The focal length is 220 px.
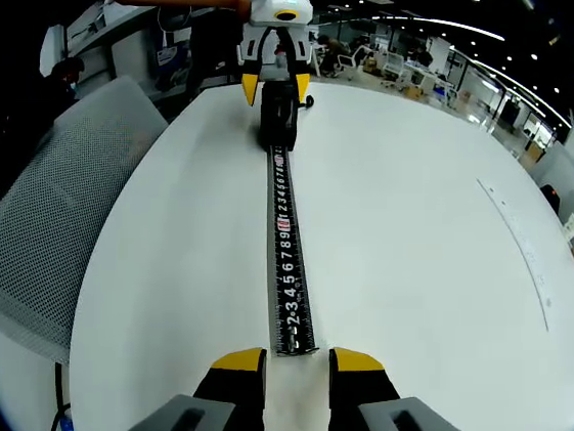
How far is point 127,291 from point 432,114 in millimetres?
788

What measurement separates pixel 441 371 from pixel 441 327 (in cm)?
3.9

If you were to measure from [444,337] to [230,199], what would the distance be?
235 millimetres

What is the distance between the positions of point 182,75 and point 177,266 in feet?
3.877

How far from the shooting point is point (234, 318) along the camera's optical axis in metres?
0.135

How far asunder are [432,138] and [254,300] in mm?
455

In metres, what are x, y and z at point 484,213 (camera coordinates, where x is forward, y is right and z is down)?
(0.226, 0.295, -0.016)

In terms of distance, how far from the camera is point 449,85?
3.038m

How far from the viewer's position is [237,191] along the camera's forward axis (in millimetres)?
218

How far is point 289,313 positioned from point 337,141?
0.820ft

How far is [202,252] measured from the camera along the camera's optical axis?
0.556 feet

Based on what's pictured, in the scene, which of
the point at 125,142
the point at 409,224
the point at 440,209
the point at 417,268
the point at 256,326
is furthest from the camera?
the point at 125,142

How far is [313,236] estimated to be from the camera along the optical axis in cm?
18.4

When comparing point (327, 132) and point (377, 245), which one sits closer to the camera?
point (377, 245)

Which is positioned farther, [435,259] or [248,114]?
[248,114]

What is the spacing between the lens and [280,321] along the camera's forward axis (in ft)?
0.408

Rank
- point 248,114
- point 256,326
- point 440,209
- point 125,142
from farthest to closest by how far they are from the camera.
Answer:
point 248,114 > point 125,142 > point 440,209 > point 256,326

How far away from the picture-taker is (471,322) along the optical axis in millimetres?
126

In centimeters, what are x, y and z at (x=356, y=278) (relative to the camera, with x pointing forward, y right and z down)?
(15.8, 5.5, 4.9)

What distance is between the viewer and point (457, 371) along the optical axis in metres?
0.100

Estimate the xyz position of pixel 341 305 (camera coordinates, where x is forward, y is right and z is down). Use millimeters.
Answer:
(144, 39, 65)

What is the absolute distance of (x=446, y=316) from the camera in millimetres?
133

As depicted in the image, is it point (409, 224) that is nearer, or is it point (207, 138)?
point (409, 224)
